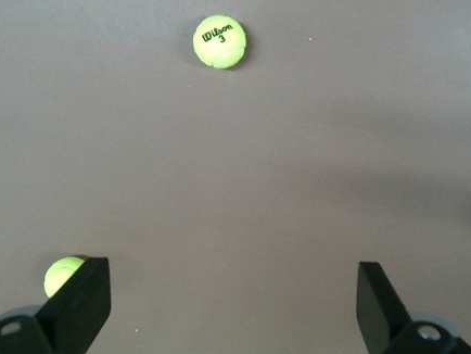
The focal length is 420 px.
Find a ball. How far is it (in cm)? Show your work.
Location: (219, 40)
Opposite edges: (193, 41), (245, 41)
Size in pixels = 245 - 193 = 52 px
Real size ~ 6.7 cm
Depth = focal length * real size / size in pixels = 420 * 6.7 / 52 = 54.1 cm
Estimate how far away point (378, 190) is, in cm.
62.0
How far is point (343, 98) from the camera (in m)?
0.60
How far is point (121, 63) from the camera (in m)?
0.60
